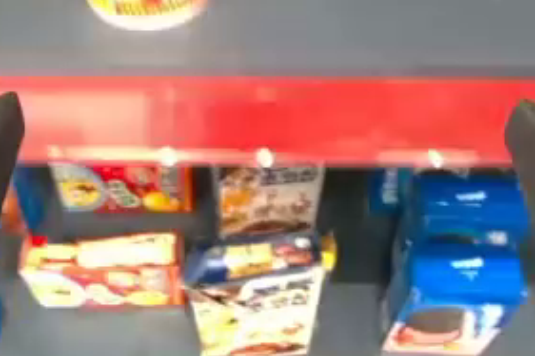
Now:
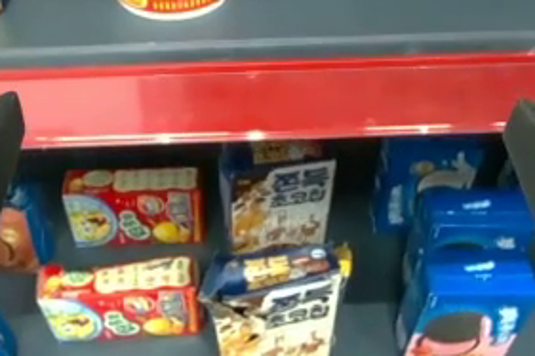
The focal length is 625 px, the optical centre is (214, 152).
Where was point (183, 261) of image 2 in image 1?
[168, 238]
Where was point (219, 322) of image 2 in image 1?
[198, 306]
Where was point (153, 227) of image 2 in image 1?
[142, 196]
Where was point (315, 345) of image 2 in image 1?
[295, 329]
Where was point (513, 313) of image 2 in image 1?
[497, 309]
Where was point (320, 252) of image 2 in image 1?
[305, 241]
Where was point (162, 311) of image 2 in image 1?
[146, 285]
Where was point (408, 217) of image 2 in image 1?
[402, 199]
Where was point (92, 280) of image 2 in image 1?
[75, 255]
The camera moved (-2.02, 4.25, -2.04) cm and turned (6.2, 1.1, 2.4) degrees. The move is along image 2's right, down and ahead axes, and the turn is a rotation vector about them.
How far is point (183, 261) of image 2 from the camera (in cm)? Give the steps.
Same point in image 1: (168, 238)
Lens distortion: small
Corrected for the turn = (168, 238) rotated by (-6.2, -1.1, -2.4) degrees = (160, 311)
Shift in y = 311 − 261 = 50 px
Pixels from centre = 311 − 152 = 159 px
Depth = (focal length × move down − pixels from centre × move ahead) / shift = (625 × 4.25 − 159 × (-2.04)) / 50 = (2656.25 − (-324.36)) / 50 = 2980.61 / 50 = 59.6 cm
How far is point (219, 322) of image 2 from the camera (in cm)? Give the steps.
Same point in image 1: (198, 306)
Lens distortion: small
Corrected for the turn = (198, 306) rotated by (-6.2, -1.1, -2.4) degrees = (193, 381)
Shift in y = 381 − 322 = 59 px
Pixels from centre = 381 − 152 = 229 px
Depth = (focal length × move down − pixels from centre × move ahead) / shift = (625 × 4.25 − 229 × (-2.04)) / 59 = (2656.25 − (-467.16)) / 59 = 3123.41 / 59 = 52.9 cm
